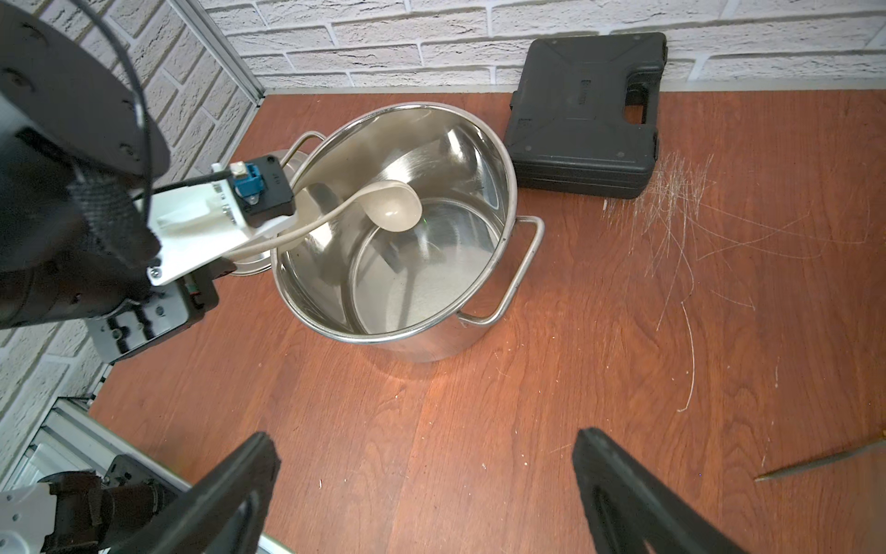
Project the fingertip-to-ladle bowl @ (396, 207) vector onto the approach axis: how long is it? 39.1 cm
Camera view: the ladle bowl @ (396, 207) left or right of the gripper? left
